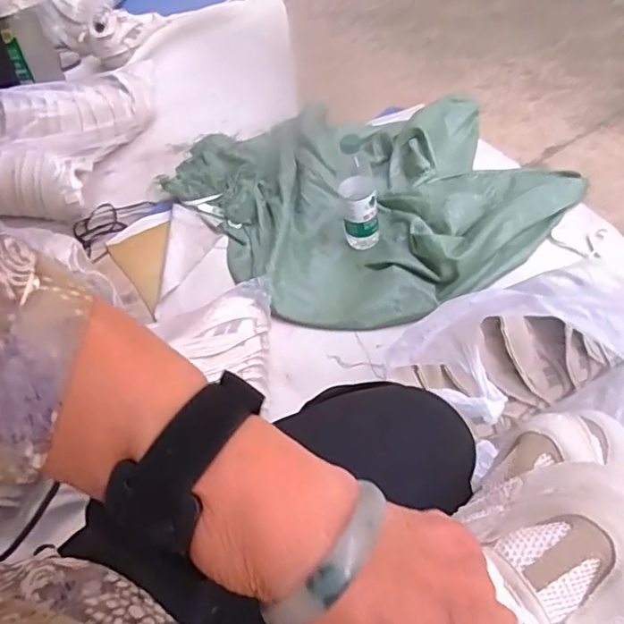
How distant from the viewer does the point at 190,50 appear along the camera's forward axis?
1.597 metres

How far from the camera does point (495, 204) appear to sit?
3.465 feet

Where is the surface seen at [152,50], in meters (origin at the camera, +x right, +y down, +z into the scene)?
(-0.440, -0.722, 1.592)

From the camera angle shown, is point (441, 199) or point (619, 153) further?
point (619, 153)

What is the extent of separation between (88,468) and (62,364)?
0.040 meters

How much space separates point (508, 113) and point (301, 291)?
2.194 feet

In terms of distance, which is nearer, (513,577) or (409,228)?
(513,577)

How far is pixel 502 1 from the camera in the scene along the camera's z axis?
5.199 ft

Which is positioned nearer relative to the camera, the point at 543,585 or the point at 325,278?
the point at 543,585

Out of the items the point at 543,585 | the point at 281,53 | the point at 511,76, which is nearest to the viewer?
the point at 543,585

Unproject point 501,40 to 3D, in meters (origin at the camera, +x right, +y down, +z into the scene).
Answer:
(0.473, -0.679, 1.443)

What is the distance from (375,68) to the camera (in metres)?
1.468

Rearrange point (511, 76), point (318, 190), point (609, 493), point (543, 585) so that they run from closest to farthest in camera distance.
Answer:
point (543, 585)
point (609, 493)
point (318, 190)
point (511, 76)

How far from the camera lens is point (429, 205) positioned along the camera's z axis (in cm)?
101.7

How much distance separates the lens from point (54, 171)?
118.3 centimetres

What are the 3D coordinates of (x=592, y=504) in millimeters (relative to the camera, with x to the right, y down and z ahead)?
(163, 112, 335)

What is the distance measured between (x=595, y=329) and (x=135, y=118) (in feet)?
3.951

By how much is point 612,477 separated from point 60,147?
4.081 feet

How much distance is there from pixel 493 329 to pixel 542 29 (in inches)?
45.21

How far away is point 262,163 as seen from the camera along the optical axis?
3.900ft

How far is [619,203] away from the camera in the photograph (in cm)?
106.9

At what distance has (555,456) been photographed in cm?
39.3

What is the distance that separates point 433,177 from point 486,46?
56.9cm
